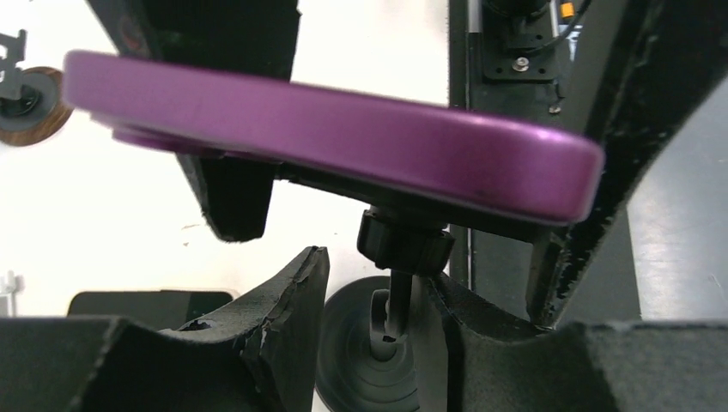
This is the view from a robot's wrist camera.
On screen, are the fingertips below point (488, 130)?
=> Yes.
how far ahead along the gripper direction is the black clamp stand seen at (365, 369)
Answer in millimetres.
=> That'd be 8 mm.
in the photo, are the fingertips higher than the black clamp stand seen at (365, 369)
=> Yes.
